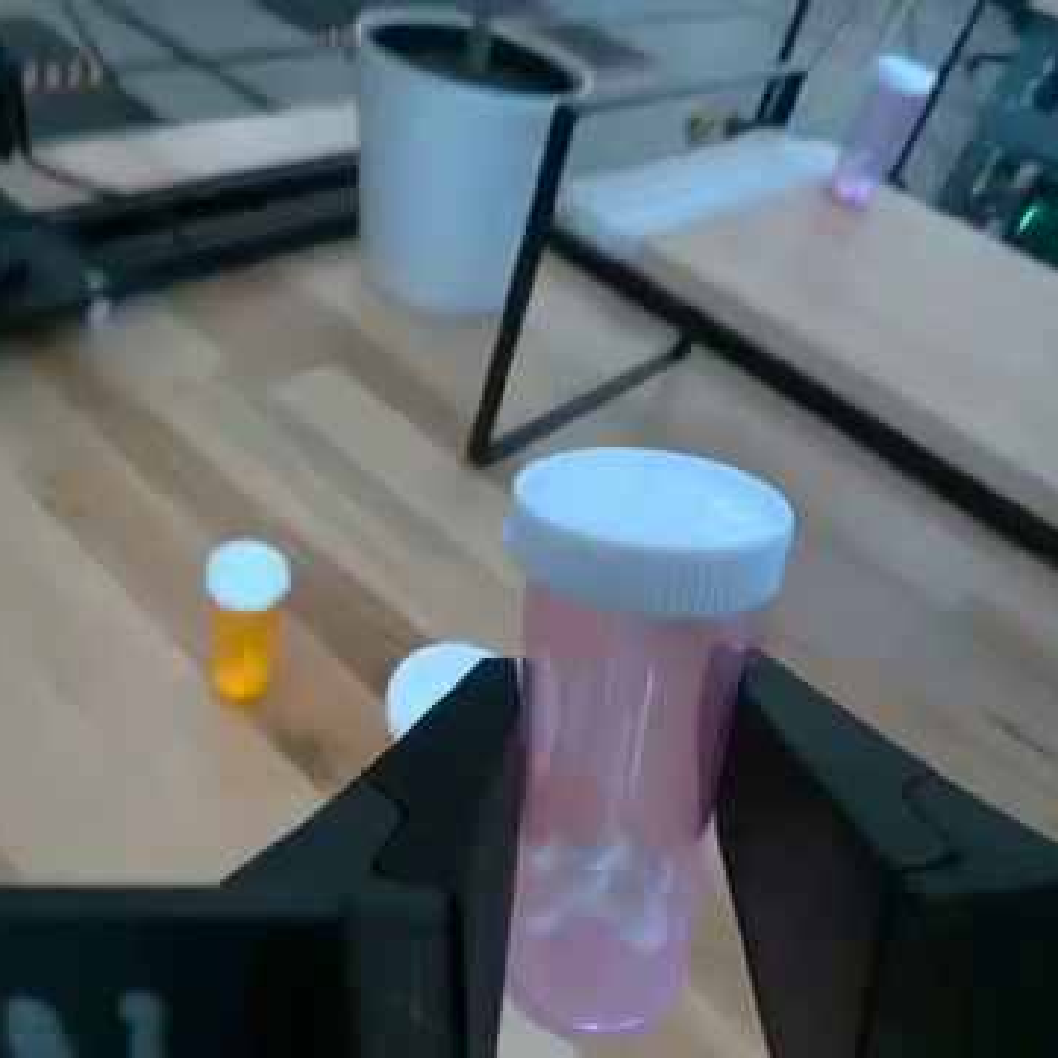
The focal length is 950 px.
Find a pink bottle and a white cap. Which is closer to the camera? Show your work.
Pink bottle: at (903, 77), depth ~ 42.1 cm
White cap: at (650, 530), depth ~ 8.4 cm
Comparison: 8.4 < 42.1
Closer to the camera: white cap
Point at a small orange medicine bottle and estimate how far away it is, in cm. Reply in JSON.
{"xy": [245, 574], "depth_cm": 31.3}
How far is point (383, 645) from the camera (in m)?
0.39
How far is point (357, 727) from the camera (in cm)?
35.3
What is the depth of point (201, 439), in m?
0.45
